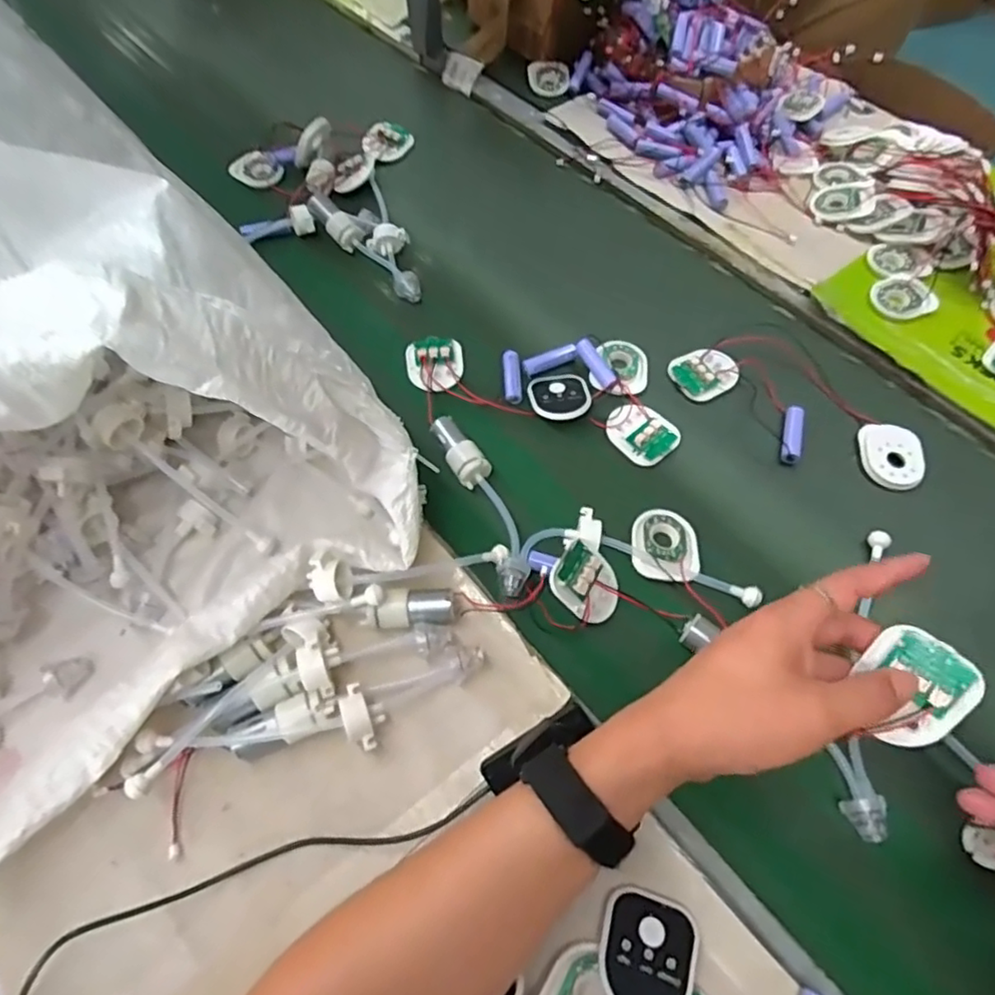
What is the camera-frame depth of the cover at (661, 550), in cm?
45.5
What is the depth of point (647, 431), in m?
0.510
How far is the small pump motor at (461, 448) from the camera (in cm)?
49.5
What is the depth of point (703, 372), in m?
0.543
